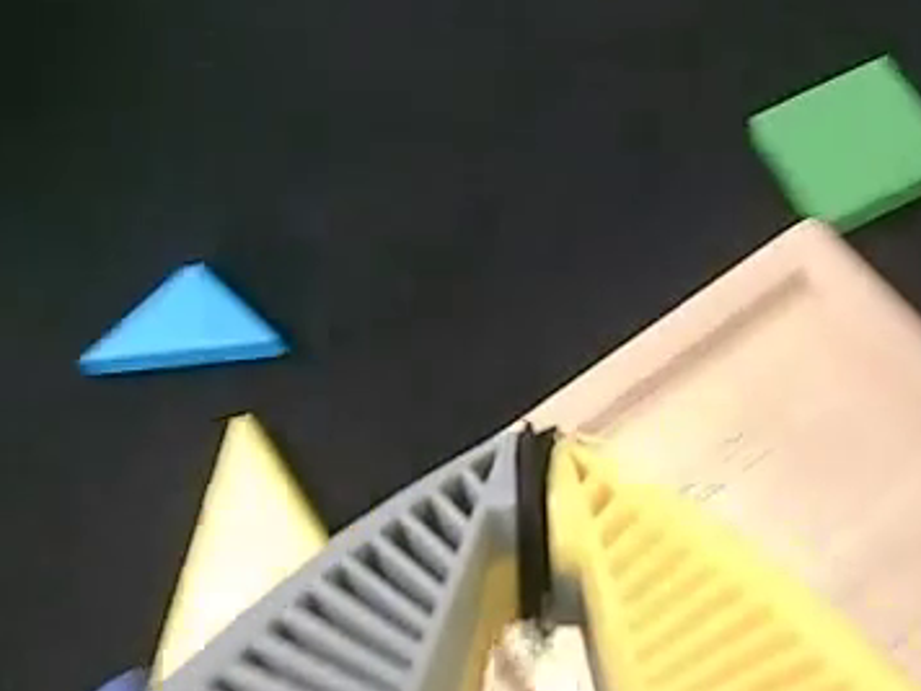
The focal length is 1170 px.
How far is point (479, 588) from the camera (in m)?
0.106
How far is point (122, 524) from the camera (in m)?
0.260
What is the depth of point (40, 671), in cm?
24.7
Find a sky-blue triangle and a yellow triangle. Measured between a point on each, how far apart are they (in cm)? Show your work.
Sky-blue triangle: pixel (190, 322), depth: about 27.8 cm
Yellow triangle: pixel (260, 529), depth: about 25.3 cm
Gap across the image: about 4.9 cm
Depth gap = 27.8 - 25.3 = 2.5 cm
Straight-line distance = sqrt(gap across the image^2 + depth gap^2) = sqrt(4.9^2 + 2.5^2) = 5.5 cm
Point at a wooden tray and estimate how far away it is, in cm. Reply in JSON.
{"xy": [792, 394], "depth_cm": 24.8}
